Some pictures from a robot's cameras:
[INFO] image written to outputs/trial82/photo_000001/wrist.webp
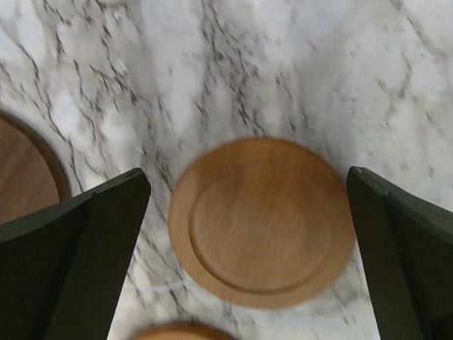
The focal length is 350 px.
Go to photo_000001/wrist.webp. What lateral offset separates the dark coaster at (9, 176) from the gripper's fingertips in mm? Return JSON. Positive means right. {"right_mm": -116}
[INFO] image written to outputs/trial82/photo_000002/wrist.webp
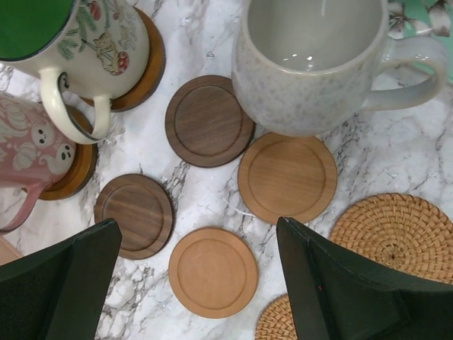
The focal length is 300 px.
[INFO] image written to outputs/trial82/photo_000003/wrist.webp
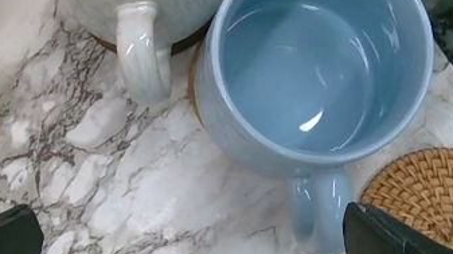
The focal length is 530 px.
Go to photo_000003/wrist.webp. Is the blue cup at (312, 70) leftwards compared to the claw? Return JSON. {"answer": false}
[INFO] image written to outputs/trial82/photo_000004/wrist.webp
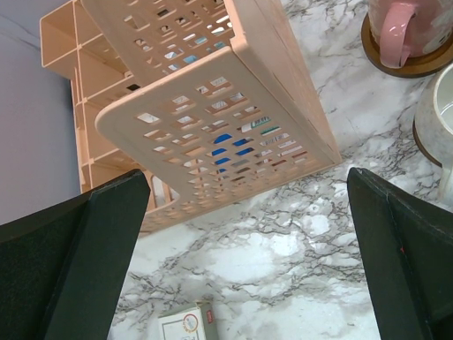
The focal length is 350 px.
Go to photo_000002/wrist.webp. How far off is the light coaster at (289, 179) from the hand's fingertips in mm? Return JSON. {"answer_mm": 151}
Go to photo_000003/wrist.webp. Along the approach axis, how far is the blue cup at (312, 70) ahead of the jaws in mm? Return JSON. {"answer_mm": 140}
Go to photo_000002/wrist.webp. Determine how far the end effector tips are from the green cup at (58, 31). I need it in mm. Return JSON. {"answer_mm": 158}
